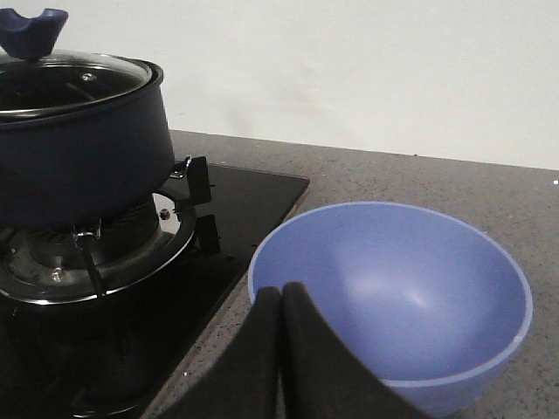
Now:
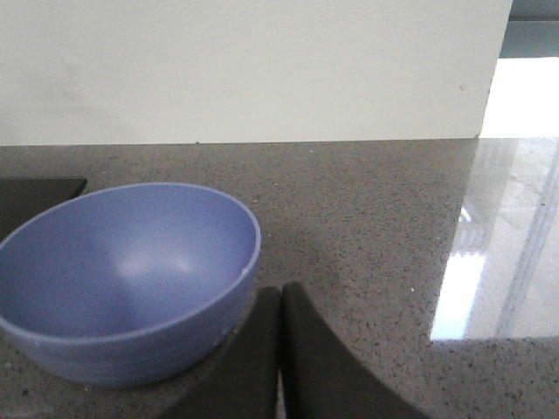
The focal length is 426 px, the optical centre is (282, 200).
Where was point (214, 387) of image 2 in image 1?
on the gripper
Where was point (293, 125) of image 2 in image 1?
[536, 148]
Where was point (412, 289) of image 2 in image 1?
out of view
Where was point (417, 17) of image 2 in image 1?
out of view
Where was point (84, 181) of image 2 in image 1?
[307, 181]
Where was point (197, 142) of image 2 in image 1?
[416, 155]
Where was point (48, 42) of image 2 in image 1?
[295, 47]
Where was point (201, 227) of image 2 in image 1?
[437, 259]
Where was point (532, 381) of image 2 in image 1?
out of view
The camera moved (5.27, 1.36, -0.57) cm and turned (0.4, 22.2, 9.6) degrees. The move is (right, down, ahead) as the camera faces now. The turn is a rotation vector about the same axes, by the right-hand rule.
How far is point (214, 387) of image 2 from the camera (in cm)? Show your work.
In image 1: it moves with the camera, so can't triangulate
Depth ≈ 6.9 cm
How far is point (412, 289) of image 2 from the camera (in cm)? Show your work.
In image 1: out of view, so can't triangulate
Depth ≈ 32.0 cm
